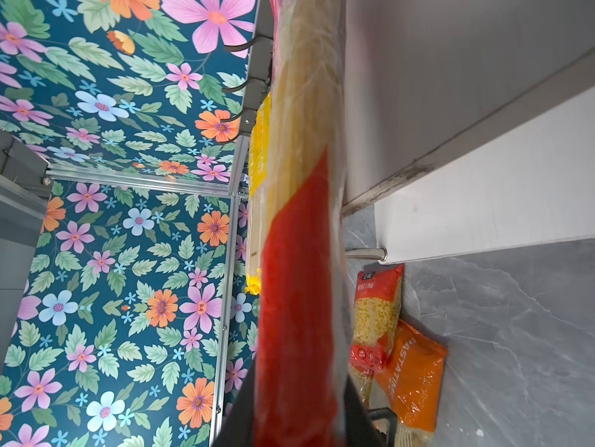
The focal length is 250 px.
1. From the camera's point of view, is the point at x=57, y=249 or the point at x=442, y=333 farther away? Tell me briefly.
The point at x=57, y=249.
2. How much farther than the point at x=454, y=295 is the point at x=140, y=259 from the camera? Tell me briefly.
32.1 cm behind.
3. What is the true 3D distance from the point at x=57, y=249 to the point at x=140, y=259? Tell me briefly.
Roughly 21.8 cm.
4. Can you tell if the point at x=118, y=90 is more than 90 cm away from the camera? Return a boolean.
false
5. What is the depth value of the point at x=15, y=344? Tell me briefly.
65.6 cm from the camera.
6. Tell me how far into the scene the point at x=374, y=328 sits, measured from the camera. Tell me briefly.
The depth is 60.0 cm.
